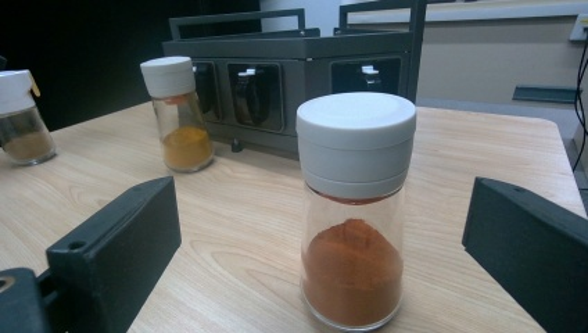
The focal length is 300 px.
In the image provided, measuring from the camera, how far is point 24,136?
1.607 ft

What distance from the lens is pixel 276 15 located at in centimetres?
62.2

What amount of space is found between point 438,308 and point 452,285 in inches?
1.08

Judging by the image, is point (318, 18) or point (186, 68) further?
point (318, 18)

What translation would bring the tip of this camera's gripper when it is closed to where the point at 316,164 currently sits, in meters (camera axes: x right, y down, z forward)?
(0.003, -0.008, 0.047)

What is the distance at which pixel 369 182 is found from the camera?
0.154m

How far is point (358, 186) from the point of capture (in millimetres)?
156

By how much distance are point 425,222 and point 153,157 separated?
42.3 cm

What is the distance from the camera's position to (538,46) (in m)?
1.314

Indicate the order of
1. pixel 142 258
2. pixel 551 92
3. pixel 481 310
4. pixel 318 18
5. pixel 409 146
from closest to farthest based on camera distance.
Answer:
pixel 142 258
pixel 409 146
pixel 481 310
pixel 551 92
pixel 318 18

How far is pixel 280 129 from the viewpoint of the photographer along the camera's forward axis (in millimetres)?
421

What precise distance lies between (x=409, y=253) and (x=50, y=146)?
23.49 inches

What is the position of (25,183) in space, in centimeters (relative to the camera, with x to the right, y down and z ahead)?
(-39.9, 2.5, 44.7)

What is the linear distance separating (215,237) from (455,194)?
0.884 feet

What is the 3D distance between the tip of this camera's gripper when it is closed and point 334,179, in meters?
0.046

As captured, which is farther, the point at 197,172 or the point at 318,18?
the point at 318,18

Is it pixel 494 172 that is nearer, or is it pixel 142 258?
pixel 142 258

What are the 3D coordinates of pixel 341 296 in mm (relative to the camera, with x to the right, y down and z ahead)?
(31, 81, 190)

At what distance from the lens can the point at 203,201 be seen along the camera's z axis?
369 mm

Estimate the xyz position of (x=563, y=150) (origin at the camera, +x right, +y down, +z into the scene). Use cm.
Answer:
(37.7, -2.3, 41.8)

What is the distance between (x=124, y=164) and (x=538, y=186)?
22.55 inches

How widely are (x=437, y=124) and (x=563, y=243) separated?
53.0cm

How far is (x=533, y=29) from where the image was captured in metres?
1.300

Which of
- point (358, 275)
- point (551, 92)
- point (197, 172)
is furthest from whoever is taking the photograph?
point (551, 92)

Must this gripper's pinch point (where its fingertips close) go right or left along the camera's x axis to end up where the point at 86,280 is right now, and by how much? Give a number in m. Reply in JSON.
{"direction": "left", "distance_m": 0.047}

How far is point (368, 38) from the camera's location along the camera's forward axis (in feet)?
1.163

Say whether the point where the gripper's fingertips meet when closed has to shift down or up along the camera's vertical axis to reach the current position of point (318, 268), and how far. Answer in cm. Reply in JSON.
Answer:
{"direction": "down", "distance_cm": 5.7}
